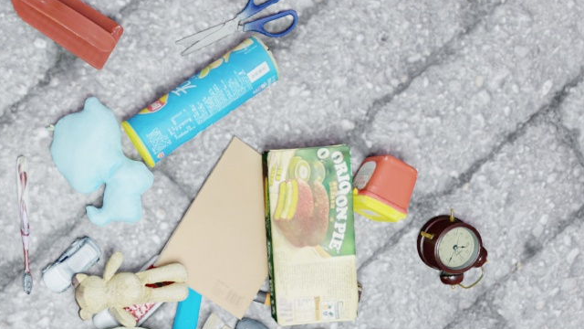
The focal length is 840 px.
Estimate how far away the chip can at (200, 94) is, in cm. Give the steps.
Opposite edges: (135, 146), (271, 53)
Real size parallel to the image plane ≈ 21.8 cm
Size in pixels = √((271 − 135)² + (146 − 53)²) = 165 px
Depth = focal length × real size ÷ size in pixels = 840 × 21.8 ÷ 165 = 111.0 cm
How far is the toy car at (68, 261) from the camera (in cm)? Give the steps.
Opposite edges: (47, 288), (96, 242)
Real size parallel to the image plane ≈ 9.1 cm
Size in pixels = √((96 − 47)² + (288 − 242)²) = 67 px
Depth = focal length × real size ÷ size in pixels = 840 × 9.1 ÷ 67 = 114.1 cm
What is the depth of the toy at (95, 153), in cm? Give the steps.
Opposite edges: (68, 114), (137, 221)
Real size parallel to the image plane ≈ 16.8 cm
Size in pixels = √((137 − 68)² + (221 − 114)²) = 127 px
Depth = focal length × real size ÷ size in pixels = 840 × 16.8 ÷ 127 = 111.1 cm
